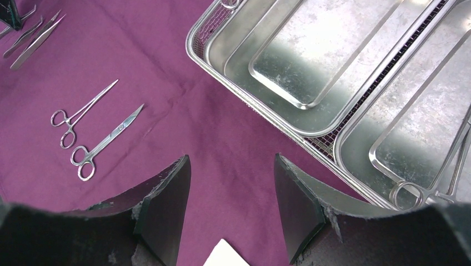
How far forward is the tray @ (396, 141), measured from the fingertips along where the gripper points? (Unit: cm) 5.9
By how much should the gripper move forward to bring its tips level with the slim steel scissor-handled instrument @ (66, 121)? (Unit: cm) 15.4
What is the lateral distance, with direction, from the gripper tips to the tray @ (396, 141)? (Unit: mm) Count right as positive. 159
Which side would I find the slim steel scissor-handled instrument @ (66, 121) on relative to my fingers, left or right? left
